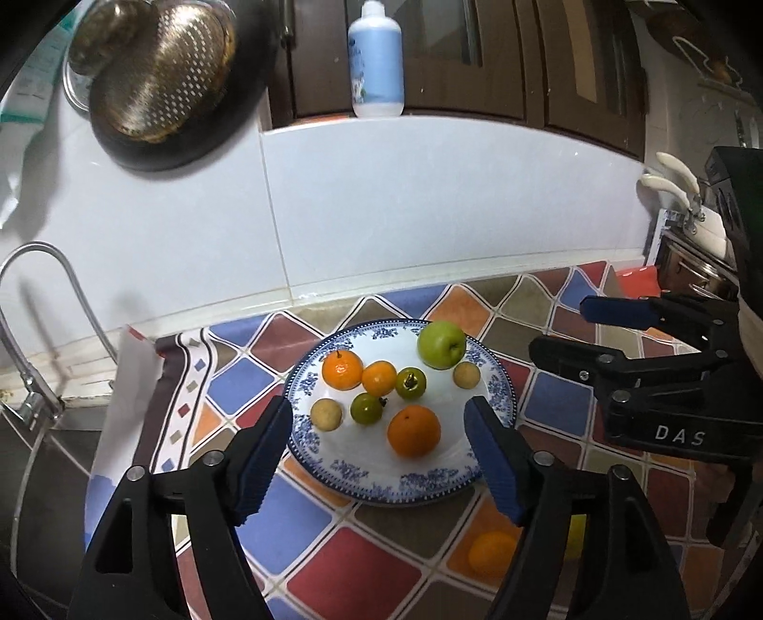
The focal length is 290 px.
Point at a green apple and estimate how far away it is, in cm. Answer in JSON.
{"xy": [442, 344], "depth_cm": 27.3}
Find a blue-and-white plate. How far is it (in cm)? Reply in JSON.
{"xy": [367, 486], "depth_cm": 19.1}
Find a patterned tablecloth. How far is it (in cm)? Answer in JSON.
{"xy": [333, 573], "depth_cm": 14.3}
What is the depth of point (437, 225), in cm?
33.7
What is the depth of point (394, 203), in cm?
31.2
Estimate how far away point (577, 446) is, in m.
0.20
